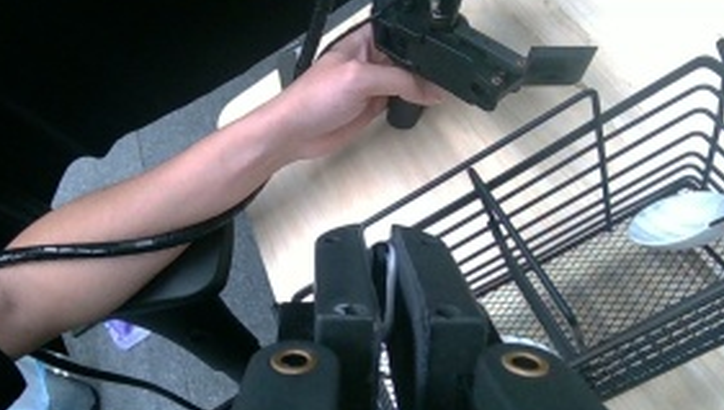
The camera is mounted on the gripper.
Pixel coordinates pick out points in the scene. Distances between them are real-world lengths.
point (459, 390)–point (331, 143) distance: 33.3 centimetres
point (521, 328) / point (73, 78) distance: 109.1 centimetres
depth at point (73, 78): 111.5 centimetres
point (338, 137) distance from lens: 39.9 centimetres
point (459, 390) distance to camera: 7.5 centimetres
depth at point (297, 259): 41.8 centimetres
